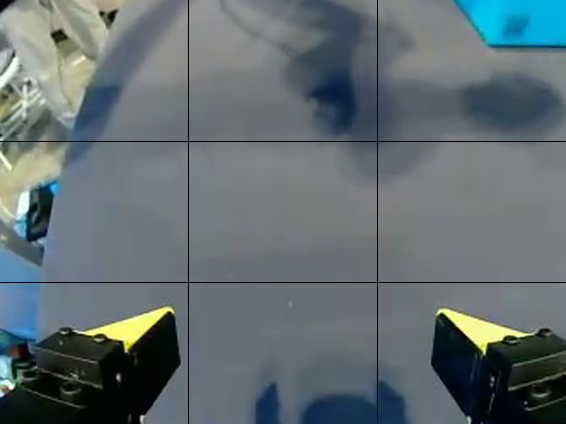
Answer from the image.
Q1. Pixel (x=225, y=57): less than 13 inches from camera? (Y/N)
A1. N.

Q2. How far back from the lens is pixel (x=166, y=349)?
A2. Roughly 4.4 inches.

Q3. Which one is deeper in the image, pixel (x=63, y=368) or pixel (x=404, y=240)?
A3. Pixel (x=404, y=240) lies farther out.

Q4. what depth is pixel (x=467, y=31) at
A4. Maybe 17.7 inches.

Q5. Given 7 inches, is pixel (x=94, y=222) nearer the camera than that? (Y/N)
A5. N.

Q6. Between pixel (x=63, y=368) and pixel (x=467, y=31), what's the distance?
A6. My estimate is 23.6 inches.

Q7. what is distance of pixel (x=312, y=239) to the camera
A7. Looks like 13.6 inches.

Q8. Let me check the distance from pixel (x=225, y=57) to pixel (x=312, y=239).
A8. Around 12.2 inches, point to point.

